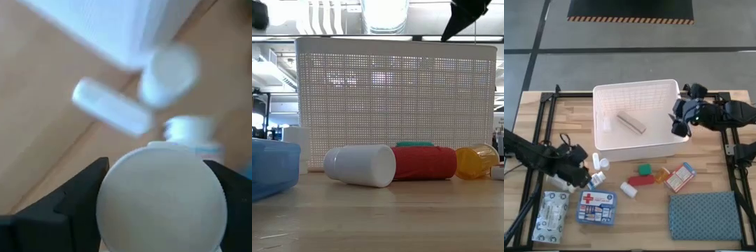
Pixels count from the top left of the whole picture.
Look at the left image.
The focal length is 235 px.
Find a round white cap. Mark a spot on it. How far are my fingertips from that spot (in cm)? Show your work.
Where the fingertips would meet: pixel (154, 167), depth ≈ 11.0 cm
Round white cap: pixel (161, 201), depth ≈ 8.2 cm
Forward = object depth - fingertip depth = 8.2 - 11.0 = -2.8 cm
Right of the fingertips ≈ 0.0 cm
Down from the fingertips ≈ 0.7 cm
Straight-line distance = sqrt(forward^2 + right^2 + down^2) = sqrt((-2.8)^2 + 0.0^2 + 0.7^2) = 2.9 cm
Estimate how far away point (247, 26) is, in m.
0.260
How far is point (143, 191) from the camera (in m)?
0.083
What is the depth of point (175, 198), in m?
0.082
